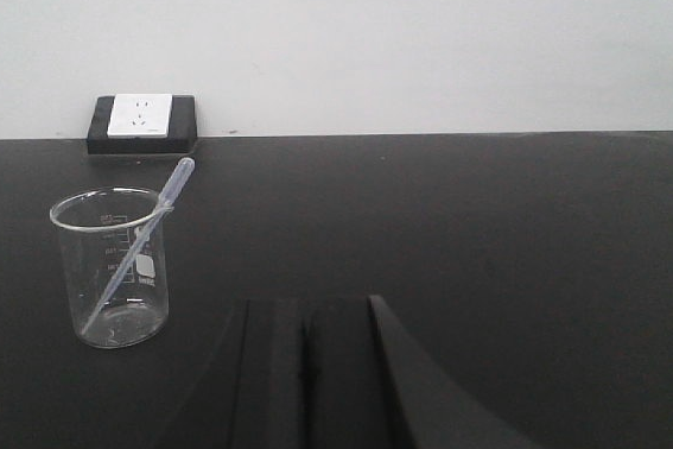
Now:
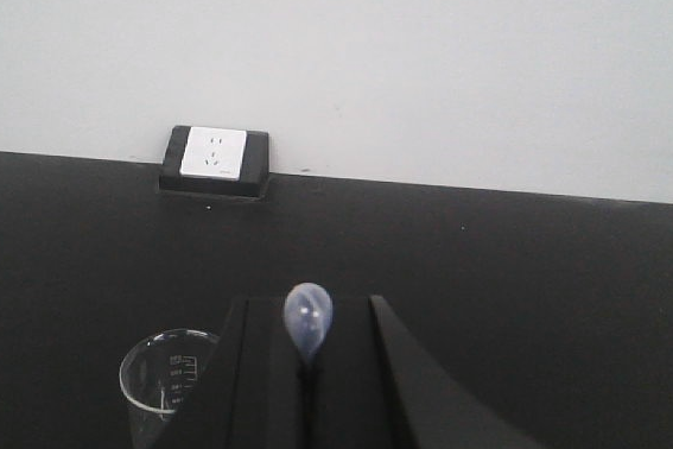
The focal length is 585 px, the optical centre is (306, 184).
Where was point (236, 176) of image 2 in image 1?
[164, 133]
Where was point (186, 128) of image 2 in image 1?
[111, 97]
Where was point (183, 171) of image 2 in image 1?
[110, 133]
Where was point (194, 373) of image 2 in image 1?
[126, 234]
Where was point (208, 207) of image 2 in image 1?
[138, 162]
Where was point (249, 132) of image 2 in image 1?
[175, 96]
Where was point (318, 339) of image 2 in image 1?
moved
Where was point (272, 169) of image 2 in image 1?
[200, 132]
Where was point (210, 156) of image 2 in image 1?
[137, 117]
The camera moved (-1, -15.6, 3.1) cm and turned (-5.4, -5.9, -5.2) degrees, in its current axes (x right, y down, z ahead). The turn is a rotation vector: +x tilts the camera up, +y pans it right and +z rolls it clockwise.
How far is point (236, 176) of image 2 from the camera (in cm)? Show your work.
Same point in image 1: (164, 133)
Lens distortion: small
With the camera's turn undone = (164, 133) rotated by (5.4, 5.9, 5.2) degrees = (233, 68)
Disparity in y = 68 - 176 = -108 px
Pixels from centre = 68 - 184 = -116 px
Depth = (focal length * move down - pixels from centre * move ahead) / disparity = (585 * (-15.6) - (-116) * 3.1) / (-108) = (-9126 - (-359.6)) / (-108) = -8766.4 / (-108) = 81.2 cm
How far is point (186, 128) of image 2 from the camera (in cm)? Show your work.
Same point in image 1: (111, 97)
Lens distortion: small
With the camera's turn undone = (111, 97) rotated by (5.4, 5.9, 5.2) degrees = (184, 28)
Disparity in y = 28 - 128 = -100 px
Pixels from centre = 28 - 184 = -156 px
Depth = (focal length * move down - pixels from centre * move ahead) / disparity = (585 * (-15.6) - (-156) * 3.1) / (-100) = (-9126 - (-483.6)) / (-100) = -8642.4 / (-100) = 86.4 cm
